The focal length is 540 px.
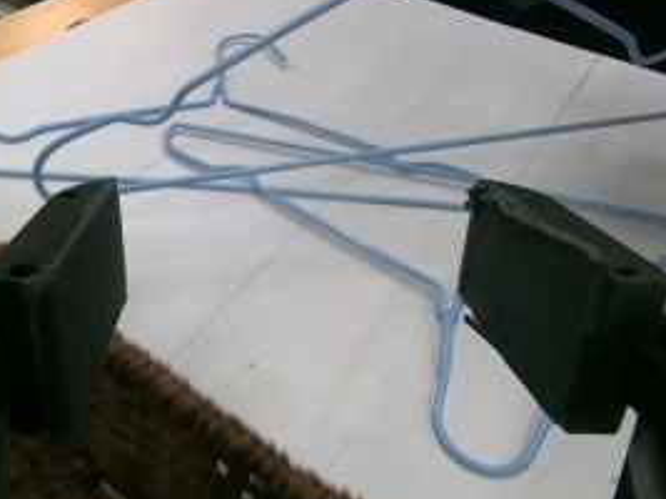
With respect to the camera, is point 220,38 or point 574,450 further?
point 220,38

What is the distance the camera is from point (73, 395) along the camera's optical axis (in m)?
0.079

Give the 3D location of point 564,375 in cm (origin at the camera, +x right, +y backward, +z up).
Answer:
(3.5, -8.6, -1.9)

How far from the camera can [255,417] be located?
24.9cm

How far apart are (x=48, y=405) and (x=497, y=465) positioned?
0.226m

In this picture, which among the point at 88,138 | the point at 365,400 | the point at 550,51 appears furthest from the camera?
the point at 550,51

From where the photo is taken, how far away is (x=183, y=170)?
1.172 feet

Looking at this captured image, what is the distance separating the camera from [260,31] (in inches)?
19.57

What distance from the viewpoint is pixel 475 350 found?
0.297 m

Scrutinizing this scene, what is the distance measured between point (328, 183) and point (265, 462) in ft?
0.872

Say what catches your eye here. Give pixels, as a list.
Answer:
- hangers (318, 163)

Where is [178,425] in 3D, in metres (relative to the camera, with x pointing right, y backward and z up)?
(-0.040, -0.133, -0.045)

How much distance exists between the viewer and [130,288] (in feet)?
0.937

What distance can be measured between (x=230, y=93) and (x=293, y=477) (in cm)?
36.0

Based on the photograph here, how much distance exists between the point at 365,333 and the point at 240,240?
0.304 ft

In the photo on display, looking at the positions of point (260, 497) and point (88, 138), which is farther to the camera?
point (88, 138)

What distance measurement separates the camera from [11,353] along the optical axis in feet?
0.236

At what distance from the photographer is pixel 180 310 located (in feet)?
0.923
